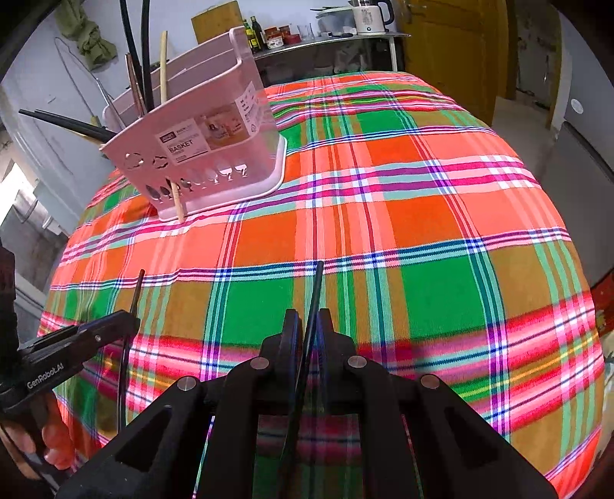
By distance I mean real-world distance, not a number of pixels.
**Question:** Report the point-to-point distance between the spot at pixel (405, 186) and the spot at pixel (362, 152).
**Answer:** 5.7 centimeters

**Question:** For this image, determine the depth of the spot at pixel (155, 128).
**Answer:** 13.0 centimeters

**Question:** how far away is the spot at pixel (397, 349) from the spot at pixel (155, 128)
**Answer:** 21.4 centimeters

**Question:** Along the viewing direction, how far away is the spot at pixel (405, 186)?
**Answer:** 15.7 centimeters

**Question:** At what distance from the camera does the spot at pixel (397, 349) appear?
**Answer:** 10.5 centimeters

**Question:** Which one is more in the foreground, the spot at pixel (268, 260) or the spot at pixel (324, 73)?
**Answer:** the spot at pixel (268, 260)

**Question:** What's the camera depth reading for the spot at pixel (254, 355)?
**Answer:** 12.4 centimeters

